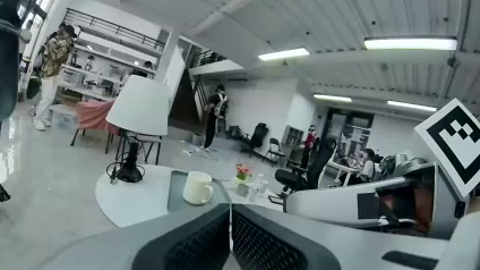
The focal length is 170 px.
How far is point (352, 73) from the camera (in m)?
3.426
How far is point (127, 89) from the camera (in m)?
0.478
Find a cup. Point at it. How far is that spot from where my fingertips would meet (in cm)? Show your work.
Where the fingertips would meet: pixel (242, 200), depth ≈ 11.0 cm
Cup: pixel (198, 188), depth ≈ 51.6 cm
Ahead = object depth − fingertip depth = 51.6 − 11.0 = 40.6 cm
Right of the fingertips ≈ -10.8 cm
Down from the fingertips ≈ 16.0 cm
Straight-line distance = √(ahead² + right² + down²) = √(40.6² + (-10.8)² + 16.0²) = 45.0 cm
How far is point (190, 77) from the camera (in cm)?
594.2
